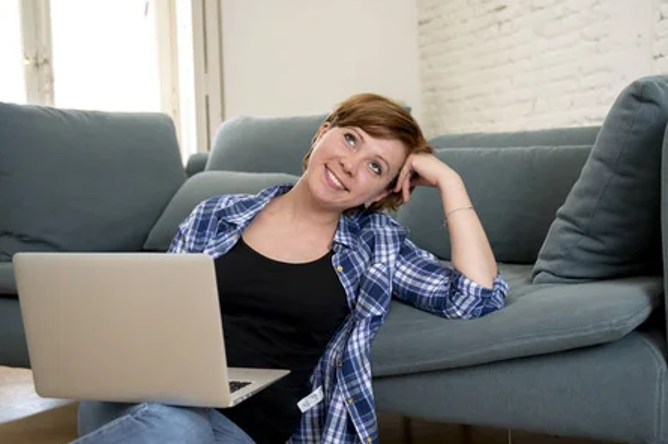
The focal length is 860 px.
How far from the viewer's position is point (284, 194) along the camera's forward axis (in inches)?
72.6

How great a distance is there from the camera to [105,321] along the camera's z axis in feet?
4.24

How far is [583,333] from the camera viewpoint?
5.27 feet

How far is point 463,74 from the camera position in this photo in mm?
4615

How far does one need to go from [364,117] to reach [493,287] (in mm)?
427

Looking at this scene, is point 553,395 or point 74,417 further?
point 74,417

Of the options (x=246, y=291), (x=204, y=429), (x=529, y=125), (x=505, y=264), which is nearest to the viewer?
(x=204, y=429)

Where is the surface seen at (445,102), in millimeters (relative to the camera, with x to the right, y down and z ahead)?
(617, -662, 4818)

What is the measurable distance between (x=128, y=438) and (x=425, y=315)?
2.43ft

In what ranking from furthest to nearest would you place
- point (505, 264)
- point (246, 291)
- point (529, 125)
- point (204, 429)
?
point (529, 125) > point (505, 264) > point (246, 291) > point (204, 429)

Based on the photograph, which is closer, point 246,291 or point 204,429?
point 204,429

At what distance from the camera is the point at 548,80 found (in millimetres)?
3981

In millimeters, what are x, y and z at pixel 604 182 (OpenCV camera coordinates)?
(559, -82, 1788)

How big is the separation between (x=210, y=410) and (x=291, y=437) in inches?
12.3

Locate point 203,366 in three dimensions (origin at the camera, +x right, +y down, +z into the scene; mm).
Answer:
(-193, 214, 1269)

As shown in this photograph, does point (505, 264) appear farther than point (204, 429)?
Yes

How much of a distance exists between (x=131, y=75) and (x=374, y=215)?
3.08 meters

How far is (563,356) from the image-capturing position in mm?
1680

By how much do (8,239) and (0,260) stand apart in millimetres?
76

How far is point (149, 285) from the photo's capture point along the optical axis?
4.06 feet

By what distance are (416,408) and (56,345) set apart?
0.80m

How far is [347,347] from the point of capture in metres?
1.71

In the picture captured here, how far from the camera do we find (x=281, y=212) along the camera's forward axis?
1782 millimetres
